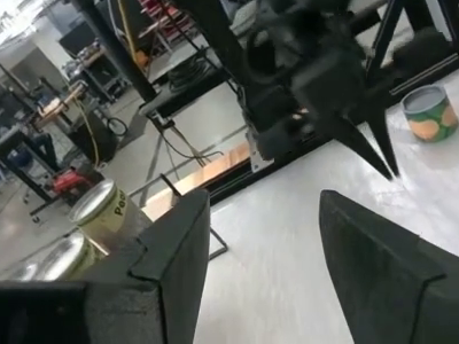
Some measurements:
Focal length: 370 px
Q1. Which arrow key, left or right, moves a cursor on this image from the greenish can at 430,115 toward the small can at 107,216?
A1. left

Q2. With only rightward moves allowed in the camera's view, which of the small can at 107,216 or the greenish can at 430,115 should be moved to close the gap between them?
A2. the small can

